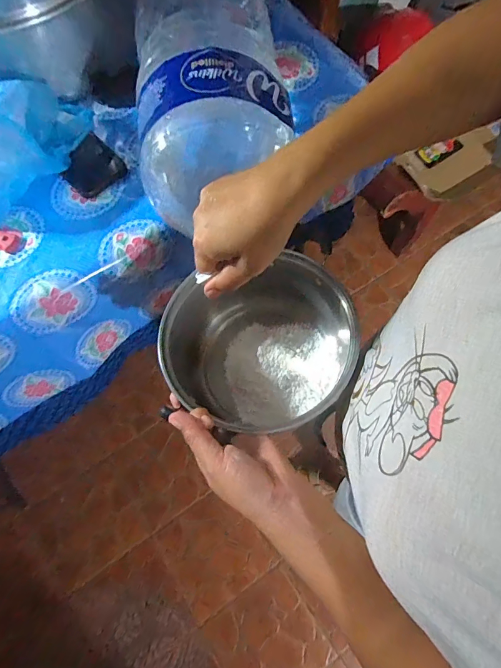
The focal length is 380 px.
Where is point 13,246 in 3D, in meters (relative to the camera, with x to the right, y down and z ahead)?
(-0.304, -0.111, 0.509)

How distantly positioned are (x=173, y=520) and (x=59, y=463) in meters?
0.41

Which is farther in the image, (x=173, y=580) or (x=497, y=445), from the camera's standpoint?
(x=173, y=580)

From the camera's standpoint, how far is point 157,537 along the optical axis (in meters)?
1.18

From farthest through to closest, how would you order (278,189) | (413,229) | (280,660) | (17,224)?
1. (413,229)
2. (280,660)
3. (17,224)
4. (278,189)

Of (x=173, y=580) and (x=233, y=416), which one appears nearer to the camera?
(x=233, y=416)

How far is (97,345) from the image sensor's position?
0.61 meters

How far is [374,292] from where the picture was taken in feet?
4.55

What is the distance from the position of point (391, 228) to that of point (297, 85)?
38.30 inches

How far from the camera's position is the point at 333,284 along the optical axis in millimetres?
423

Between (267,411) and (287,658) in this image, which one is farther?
(287,658)

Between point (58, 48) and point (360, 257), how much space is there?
1144 millimetres

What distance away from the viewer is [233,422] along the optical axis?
18.48 inches

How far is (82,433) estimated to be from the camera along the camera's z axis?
124.6cm

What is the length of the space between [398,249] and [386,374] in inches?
50.93

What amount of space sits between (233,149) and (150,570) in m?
1.19

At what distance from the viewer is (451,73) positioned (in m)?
0.26

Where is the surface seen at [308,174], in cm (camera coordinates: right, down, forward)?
(4.4, -11.6, 27.9)

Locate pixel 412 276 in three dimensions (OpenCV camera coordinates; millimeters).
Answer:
(620, -216, 1404)

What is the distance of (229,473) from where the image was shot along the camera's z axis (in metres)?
0.29

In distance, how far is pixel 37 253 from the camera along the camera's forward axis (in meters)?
0.50

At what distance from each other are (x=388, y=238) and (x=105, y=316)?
1206 mm

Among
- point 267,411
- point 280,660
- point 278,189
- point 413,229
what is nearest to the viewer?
point 278,189
